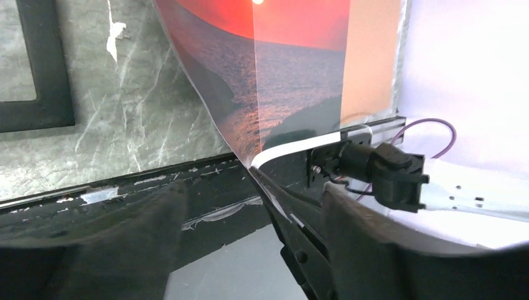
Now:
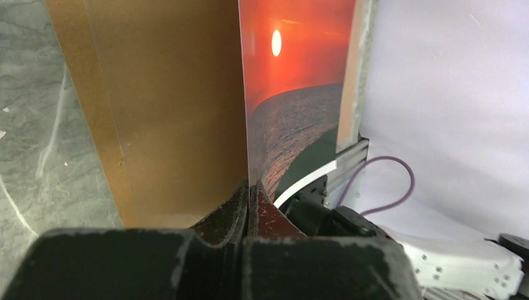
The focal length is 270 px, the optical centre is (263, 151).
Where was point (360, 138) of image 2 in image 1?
[397, 115]
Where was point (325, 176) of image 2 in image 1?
[370, 135]
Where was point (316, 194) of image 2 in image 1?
[362, 149]
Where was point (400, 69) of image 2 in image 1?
[432, 53]
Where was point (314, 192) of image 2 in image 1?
[361, 146]
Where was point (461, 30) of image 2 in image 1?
[486, 15]
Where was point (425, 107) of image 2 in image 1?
[456, 83]
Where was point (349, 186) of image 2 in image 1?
hidden
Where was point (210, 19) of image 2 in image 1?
out of view
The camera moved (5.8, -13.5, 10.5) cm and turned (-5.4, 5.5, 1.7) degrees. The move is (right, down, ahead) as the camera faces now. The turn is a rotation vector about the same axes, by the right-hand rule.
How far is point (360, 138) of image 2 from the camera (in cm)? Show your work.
Same point in image 1: (397, 115)
Lens distortion: small
Corrected for the turn = (397, 115) rotated by (5.4, -5.5, -1.7) degrees = (367, 87)
Parallax in y = 87 − 138 = -51 px
Pixels from centre = 87 − 151 = -64 px
Depth = (focal length × move down − pixels from centre × move ahead) / parallax = (270 × (-13.5) − (-64) × 10.5) / (-51) = (-3645 − (-672)) / (-51) = -2973 / (-51) = 58.3 cm
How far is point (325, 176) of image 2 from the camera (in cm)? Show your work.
Same point in image 1: (370, 135)
Lens distortion: small
Corrected for the turn = (370, 135) rotated by (5.4, -5.5, -1.7) degrees = (341, 107)
Parallax in y = 107 − 176 = -69 px
Pixels from centre = 107 − 151 = -44 px
Depth = (focal length × move down − pixels from centre × move ahead) / parallax = (270 × (-13.5) − (-44) × 10.5) / (-69) = (-3645 − (-462)) / (-69) = -3183 / (-69) = 46.1 cm
